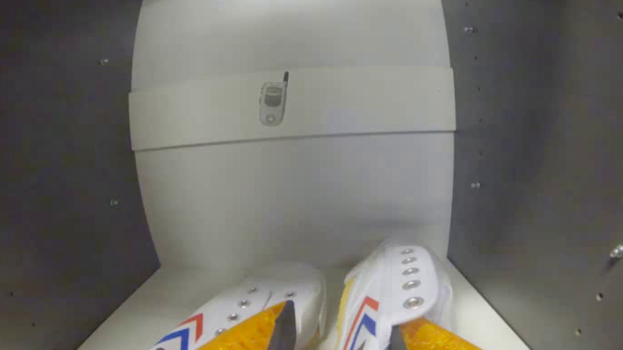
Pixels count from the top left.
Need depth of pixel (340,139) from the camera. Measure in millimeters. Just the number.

278

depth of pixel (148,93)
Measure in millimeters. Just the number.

276

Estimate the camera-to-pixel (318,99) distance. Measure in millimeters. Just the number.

273

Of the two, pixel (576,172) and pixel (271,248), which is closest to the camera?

pixel (576,172)

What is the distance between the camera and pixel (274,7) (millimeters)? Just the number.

261

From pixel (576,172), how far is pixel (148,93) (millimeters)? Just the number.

365

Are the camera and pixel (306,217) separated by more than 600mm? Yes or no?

no

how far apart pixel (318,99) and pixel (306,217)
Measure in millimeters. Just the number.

132

